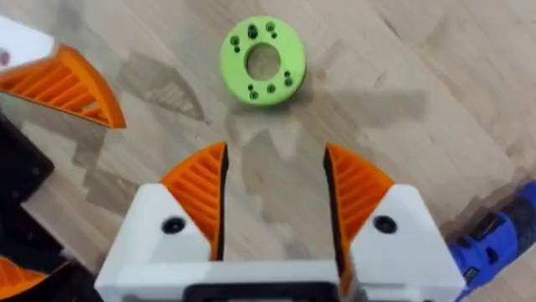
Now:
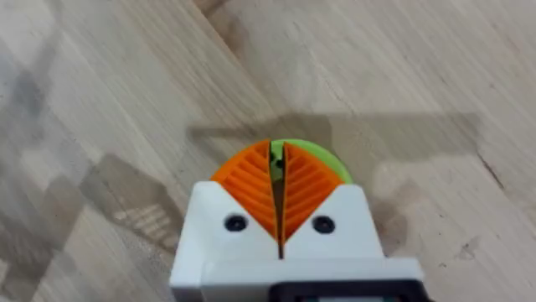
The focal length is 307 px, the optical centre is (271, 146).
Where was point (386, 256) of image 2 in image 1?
[328, 93]
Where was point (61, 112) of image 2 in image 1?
[95, 27]
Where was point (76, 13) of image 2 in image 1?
out of view
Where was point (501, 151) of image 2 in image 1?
[394, 11]
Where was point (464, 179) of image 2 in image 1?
[373, 34]
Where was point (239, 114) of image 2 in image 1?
[220, 10]
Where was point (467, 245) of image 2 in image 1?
[379, 78]
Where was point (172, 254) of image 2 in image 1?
[188, 115]
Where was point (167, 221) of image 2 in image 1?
[181, 92]
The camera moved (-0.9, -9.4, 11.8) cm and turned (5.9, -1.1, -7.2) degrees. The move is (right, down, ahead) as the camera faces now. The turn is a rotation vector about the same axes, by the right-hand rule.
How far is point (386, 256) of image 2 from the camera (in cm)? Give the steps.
In image 1: (328, 93)
Lens distortion: small
Corrected for the turn = (328, 93) rotated by (-5.9, 1.1, 7.2) degrees = (338, 133)
Shift in y = 133 - 256 = -123 px
Pixels from centre = 133 - 146 = -13 px
Depth = (focal length * move down - pixels from centre * move ahead) / shift = (307 * (-9.4) - (-13) * 11.8) / (-123) = (-2885.8 - (-153.4)) / (-123) = -2732.4 / (-123) = 22.2 cm
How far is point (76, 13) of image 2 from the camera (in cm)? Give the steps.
In image 1: out of view, so can't triangulate
Depth ≈ 23.4 cm
